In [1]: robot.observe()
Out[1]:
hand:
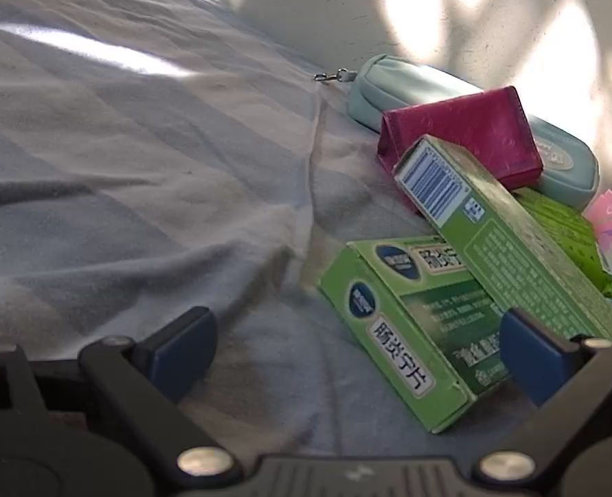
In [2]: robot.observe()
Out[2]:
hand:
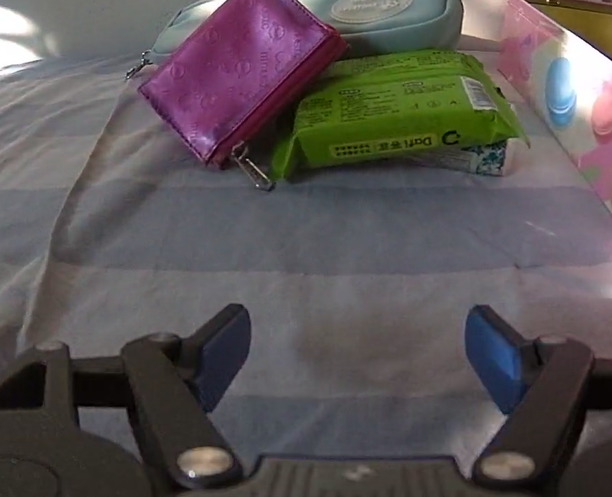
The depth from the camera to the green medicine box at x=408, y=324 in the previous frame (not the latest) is 18.1 cm.
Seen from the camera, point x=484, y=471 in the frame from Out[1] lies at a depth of 6.2 cm.
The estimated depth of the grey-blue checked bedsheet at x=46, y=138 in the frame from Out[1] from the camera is 18.9 cm.
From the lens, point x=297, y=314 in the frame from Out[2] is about 19.6 cm away.
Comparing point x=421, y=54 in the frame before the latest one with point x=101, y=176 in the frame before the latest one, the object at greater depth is point x=421, y=54 in the frame before the latest one.
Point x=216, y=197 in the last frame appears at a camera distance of 25.4 cm.
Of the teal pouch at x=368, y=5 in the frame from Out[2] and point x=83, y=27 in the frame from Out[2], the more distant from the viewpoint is point x=83, y=27 in the frame from Out[2].
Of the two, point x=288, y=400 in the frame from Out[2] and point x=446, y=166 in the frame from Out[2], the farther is point x=446, y=166 in the frame from Out[2].
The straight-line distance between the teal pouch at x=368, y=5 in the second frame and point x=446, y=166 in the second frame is 12.4 cm.
